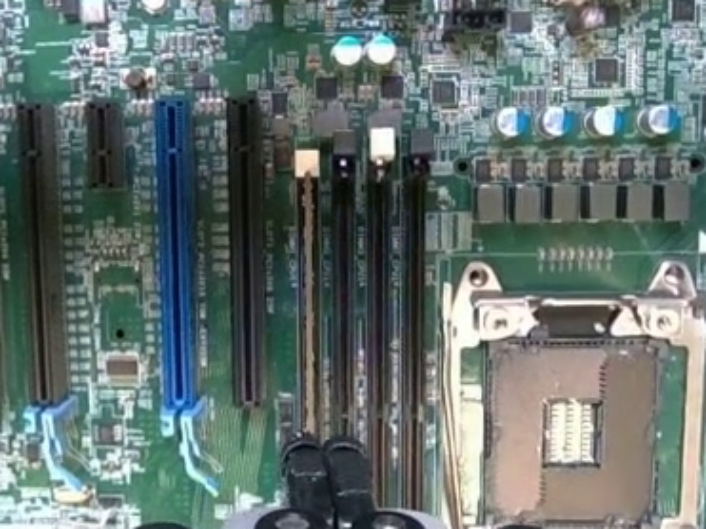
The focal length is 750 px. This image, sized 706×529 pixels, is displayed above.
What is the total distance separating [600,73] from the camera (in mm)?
222

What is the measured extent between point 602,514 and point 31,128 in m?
0.204

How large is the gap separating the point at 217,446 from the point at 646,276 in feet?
0.448

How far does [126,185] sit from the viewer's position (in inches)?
8.56

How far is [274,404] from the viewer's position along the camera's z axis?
0.228 meters

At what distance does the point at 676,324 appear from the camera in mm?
227

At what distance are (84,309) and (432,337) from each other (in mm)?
105

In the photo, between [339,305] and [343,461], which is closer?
[343,461]

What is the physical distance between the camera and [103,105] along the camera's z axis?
204 mm

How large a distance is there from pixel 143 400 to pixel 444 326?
9.4cm

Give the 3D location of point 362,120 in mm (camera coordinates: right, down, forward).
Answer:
(2, -42, 220)

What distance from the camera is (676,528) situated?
0.238 m

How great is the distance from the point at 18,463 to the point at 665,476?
198mm

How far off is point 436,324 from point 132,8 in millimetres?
129

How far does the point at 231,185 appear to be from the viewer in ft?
0.689

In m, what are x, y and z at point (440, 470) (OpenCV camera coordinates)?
(0.026, 0.062, 0.232)

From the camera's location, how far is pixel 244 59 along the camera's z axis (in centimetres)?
21.6

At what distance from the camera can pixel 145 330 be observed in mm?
223

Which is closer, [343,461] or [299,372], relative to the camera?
[343,461]

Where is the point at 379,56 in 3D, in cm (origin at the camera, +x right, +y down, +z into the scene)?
(0.7, -5.8, 21.0)
